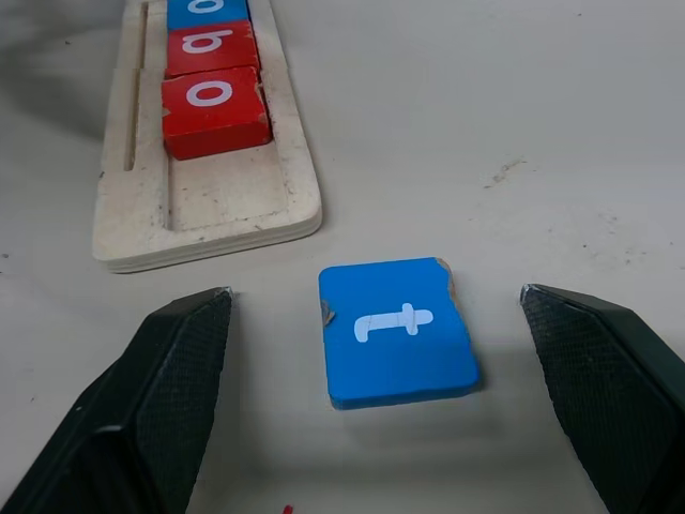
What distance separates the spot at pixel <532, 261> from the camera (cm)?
around 10.6 cm
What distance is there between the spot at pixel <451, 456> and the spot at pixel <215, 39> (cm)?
around 15.1 cm
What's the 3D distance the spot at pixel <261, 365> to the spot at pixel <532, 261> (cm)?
around 7.1 cm
